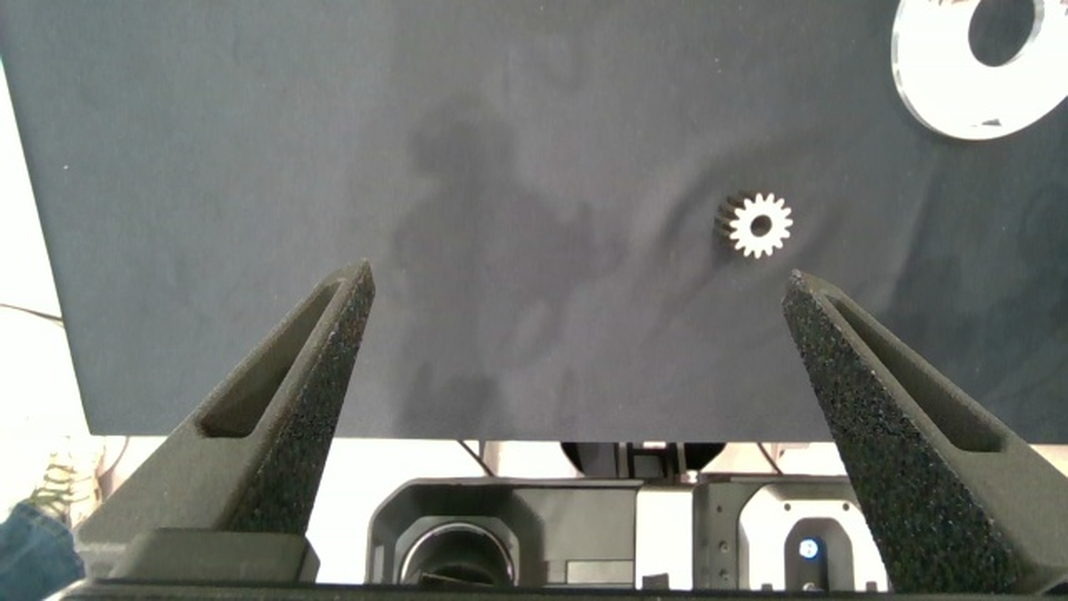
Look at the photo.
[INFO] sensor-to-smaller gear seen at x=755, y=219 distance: 35.7 cm
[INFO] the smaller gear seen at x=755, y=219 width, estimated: 4.4 cm
